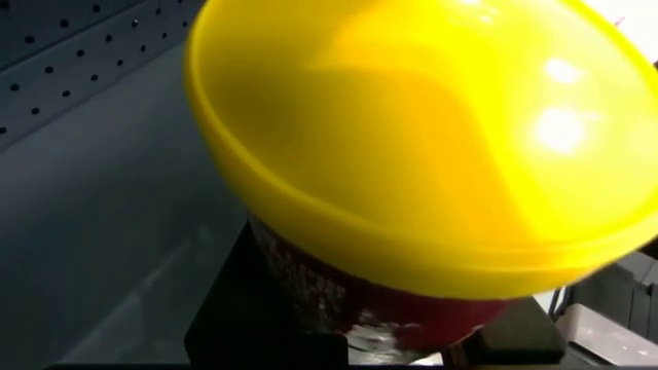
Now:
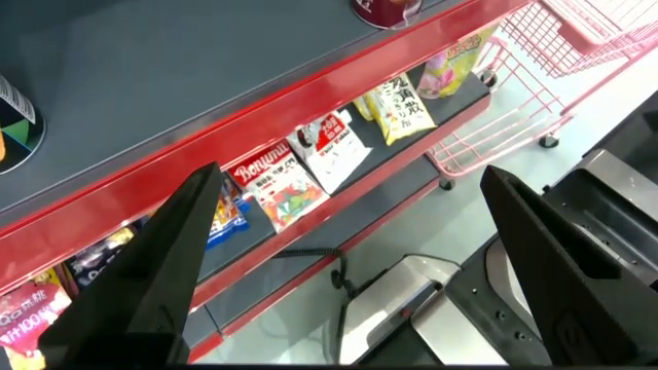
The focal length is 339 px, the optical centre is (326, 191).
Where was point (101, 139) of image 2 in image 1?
out of view
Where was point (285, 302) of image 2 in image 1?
out of view
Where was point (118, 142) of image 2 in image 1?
out of view
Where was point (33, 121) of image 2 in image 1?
out of view
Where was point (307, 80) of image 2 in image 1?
out of view
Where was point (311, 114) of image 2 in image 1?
out of view
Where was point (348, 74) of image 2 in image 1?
out of view
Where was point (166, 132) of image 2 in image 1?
out of view
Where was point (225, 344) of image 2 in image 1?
out of view
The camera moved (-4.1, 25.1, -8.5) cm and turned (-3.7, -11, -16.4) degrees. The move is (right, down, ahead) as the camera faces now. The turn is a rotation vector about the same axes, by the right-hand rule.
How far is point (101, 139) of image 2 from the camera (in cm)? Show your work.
In image 1: out of view, so can't triangulate
Estimated depth ≈ 22.9 cm
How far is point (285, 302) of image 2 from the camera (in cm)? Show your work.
In image 1: out of view, so can't triangulate
Estimated depth ≈ 108.2 cm
